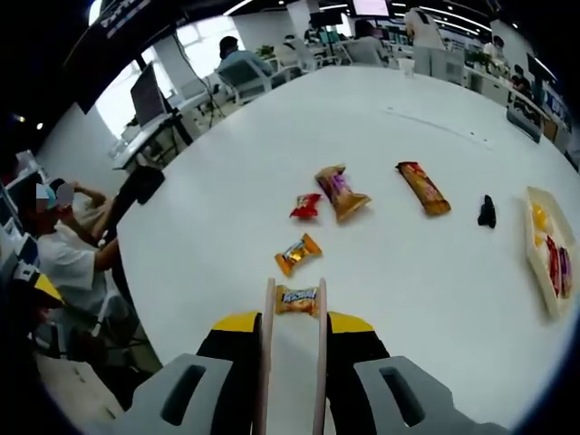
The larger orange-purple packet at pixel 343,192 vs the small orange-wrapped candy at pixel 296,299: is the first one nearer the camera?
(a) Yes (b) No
(b)
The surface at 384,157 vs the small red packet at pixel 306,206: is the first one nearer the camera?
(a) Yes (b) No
(b)
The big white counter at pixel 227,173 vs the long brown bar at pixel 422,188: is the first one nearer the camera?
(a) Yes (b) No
(b)
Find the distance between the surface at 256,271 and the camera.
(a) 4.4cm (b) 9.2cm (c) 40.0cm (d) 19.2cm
(d)
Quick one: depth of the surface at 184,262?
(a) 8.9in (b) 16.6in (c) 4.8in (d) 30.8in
(a)
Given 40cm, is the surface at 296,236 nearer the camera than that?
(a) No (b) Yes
(b)
